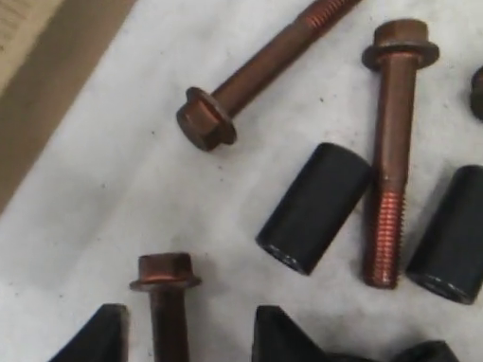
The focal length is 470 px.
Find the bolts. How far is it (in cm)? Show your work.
Location: (388, 160)
Edges: (362, 261), (407, 19)
Size in pixels = sqrt((407 - 362)^2 + (261 - 19)^2) = 246 px
Physical size ≈ 6.9 cm
Distance from the camera = focal length * physical size / size in pixels = 470 * 6.9 / 246 = 13.2 cm
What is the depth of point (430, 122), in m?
0.142
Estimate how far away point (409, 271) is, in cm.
12.6
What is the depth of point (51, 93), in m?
0.134
